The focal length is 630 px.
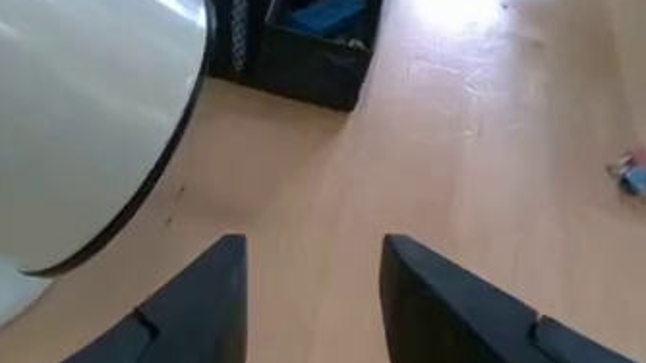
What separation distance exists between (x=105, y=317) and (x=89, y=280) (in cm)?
1.6

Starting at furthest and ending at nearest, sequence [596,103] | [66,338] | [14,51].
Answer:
[596,103], [66,338], [14,51]

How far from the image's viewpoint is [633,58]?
0.40 metres

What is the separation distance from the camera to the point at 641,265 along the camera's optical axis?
0.29 m

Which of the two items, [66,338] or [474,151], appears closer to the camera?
[66,338]

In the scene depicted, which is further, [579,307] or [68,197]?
[579,307]

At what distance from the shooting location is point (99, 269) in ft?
0.74

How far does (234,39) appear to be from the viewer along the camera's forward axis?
296 mm

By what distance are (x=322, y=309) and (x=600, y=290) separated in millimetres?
120

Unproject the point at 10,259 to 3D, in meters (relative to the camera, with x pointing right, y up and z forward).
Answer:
(-0.090, -0.023, 0.171)

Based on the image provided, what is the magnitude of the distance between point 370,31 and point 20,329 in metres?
0.23

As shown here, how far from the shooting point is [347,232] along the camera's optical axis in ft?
0.87

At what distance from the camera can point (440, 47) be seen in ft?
1.21

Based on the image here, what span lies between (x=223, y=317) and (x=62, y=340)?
0.508 feet

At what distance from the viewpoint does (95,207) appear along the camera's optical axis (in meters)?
0.16

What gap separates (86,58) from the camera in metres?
0.14

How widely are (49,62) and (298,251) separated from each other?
138 mm

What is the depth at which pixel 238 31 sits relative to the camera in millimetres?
293

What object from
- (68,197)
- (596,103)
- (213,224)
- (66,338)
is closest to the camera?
(68,197)

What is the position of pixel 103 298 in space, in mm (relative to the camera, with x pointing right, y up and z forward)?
(-79, -42, 219)

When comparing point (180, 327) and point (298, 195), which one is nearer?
point (180, 327)

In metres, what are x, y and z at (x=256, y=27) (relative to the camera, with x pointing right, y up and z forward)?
(-0.032, 0.073, 0.292)
